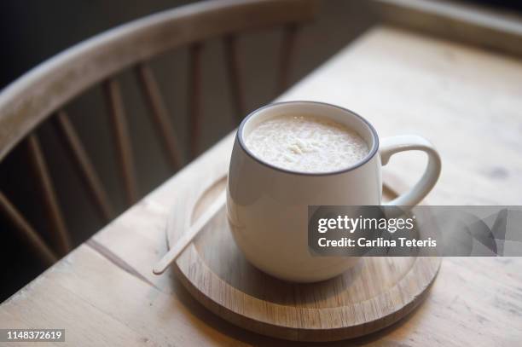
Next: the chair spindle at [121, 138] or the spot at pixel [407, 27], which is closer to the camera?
Pretty sure it's the chair spindle at [121, 138].
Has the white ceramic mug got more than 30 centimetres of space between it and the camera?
yes
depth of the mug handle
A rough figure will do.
Its depth is about 49 centimetres.
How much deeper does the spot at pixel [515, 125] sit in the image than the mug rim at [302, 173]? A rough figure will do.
That's about 27 centimetres.
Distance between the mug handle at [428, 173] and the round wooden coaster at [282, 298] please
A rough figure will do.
My estimate is 12 centimetres.
